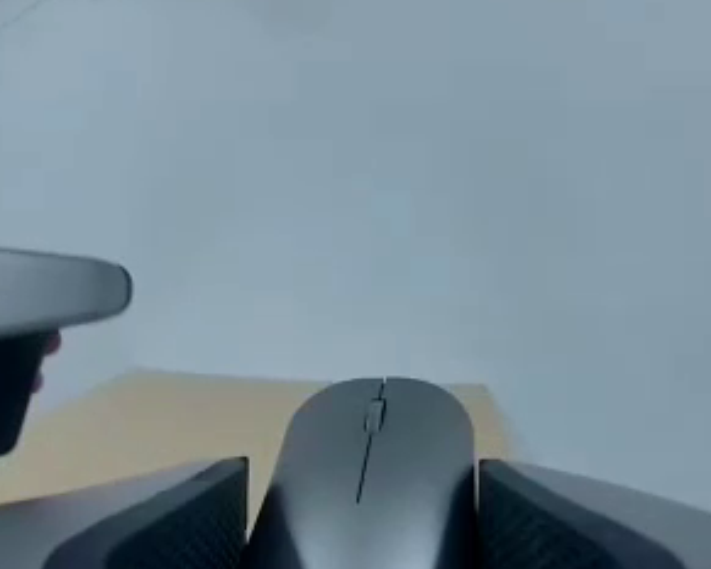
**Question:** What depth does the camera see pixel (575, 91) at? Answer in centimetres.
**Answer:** 71.0

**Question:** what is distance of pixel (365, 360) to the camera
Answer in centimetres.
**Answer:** 85.0

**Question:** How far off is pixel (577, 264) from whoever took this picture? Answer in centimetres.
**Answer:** 74.9

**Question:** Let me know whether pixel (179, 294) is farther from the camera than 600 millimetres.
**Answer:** yes

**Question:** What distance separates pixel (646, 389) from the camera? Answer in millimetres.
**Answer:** 743

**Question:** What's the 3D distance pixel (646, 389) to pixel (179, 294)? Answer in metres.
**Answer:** 1.208

